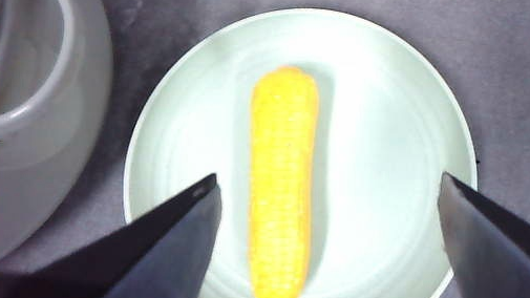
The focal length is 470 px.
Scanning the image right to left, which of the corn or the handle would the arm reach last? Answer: the handle
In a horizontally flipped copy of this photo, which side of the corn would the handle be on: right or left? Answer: right
